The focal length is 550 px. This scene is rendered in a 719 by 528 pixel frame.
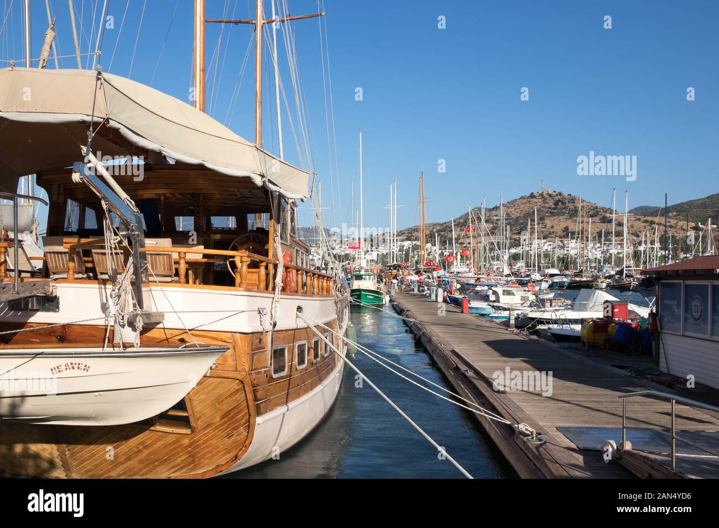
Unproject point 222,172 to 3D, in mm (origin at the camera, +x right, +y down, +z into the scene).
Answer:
(-1981, -1320, 7973)

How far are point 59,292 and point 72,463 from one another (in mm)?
2446

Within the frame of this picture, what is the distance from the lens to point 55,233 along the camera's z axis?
32.8 feet

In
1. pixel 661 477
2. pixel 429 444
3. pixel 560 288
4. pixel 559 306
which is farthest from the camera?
pixel 560 288

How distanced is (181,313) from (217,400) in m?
1.33

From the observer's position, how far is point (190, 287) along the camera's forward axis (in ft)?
25.3

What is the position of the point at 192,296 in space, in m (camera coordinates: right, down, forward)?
(-2.34, 0.45, 7.73)

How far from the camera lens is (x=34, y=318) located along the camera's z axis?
7688mm

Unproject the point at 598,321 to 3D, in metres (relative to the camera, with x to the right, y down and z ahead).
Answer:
(8.83, 2.13, 20.41)

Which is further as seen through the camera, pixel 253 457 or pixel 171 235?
pixel 171 235

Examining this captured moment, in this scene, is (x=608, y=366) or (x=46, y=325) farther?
(x=608, y=366)

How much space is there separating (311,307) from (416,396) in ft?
23.5

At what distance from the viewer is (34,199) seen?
859cm

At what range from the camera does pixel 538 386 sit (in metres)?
13.8

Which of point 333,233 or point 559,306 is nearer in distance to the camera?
point 333,233

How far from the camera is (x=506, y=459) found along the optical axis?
10.7m

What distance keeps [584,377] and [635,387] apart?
183cm

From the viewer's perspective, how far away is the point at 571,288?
60.7 m

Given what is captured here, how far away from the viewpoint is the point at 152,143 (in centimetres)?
704

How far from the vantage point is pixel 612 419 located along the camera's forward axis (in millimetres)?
10695

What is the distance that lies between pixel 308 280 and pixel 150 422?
4506mm

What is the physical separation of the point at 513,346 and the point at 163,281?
54.5 feet

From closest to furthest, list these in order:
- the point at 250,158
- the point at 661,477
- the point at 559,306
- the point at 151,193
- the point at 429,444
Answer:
the point at 661,477 < the point at 250,158 < the point at 151,193 < the point at 429,444 < the point at 559,306
